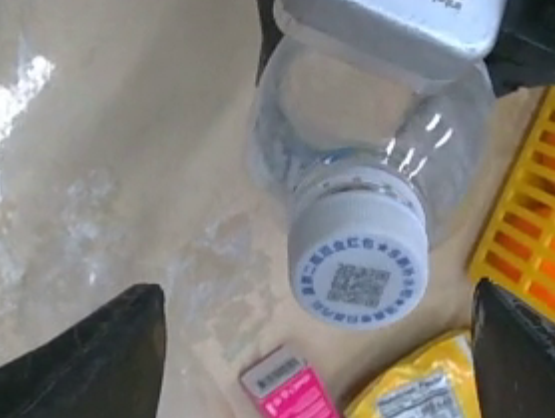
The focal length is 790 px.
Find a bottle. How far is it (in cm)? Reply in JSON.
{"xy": [372, 159], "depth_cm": 17.7}
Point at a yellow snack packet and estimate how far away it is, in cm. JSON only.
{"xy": [416, 413], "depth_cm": 50.9}
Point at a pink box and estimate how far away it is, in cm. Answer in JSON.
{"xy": [292, 399], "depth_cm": 45.7}
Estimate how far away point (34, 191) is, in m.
0.391
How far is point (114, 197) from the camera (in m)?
0.411
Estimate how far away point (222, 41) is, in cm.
41.5
